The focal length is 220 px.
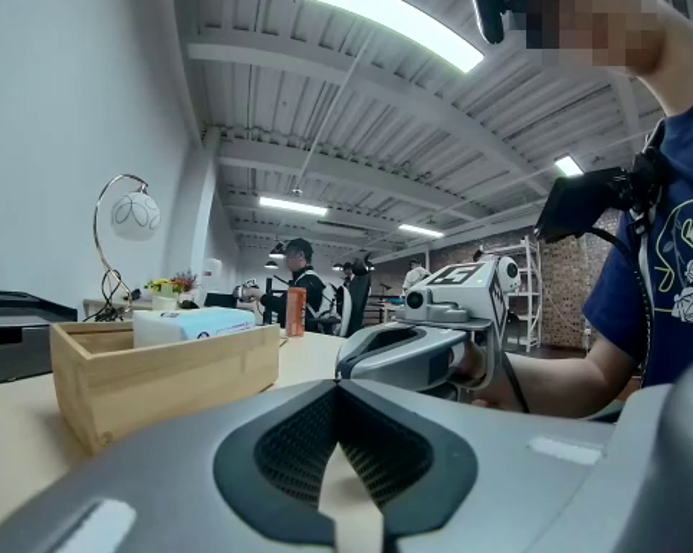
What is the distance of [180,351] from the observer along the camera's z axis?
0.130 m

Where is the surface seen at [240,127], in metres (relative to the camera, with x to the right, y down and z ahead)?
(-1.481, -2.167, 2.548)

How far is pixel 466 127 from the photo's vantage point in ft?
7.217

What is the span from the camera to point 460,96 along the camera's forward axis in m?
1.962

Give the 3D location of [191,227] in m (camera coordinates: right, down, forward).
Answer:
(-1.877, -0.608, 2.252)

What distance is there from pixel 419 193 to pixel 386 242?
1.740 meters

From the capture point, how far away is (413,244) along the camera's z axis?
5.431 meters

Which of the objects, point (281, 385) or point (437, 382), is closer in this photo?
point (437, 382)

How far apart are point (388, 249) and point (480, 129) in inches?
135.74

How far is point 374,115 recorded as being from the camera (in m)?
2.443

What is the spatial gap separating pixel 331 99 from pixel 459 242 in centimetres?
434.5

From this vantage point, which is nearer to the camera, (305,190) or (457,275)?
(457,275)

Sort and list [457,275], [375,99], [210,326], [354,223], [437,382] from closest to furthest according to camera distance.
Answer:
[437,382] < [210,326] < [457,275] < [375,99] < [354,223]

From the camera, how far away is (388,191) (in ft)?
12.179

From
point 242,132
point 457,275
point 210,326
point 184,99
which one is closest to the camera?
point 210,326

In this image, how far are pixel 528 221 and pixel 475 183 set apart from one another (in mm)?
1723

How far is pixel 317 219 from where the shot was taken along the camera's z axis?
5.078 meters

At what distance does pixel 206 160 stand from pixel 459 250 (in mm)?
5456

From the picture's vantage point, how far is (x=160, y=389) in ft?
0.357

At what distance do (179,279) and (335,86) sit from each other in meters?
2.568

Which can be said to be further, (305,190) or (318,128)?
(305,190)

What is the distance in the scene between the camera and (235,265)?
192.63 inches

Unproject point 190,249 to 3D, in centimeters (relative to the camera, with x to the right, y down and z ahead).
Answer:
(-186.7, -33.6, 223.2)
